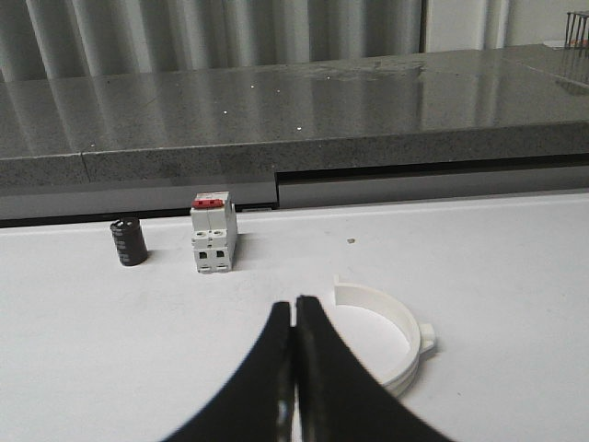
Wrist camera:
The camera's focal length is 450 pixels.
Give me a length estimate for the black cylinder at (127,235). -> 0.051 m
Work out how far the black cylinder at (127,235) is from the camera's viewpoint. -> 0.480 m
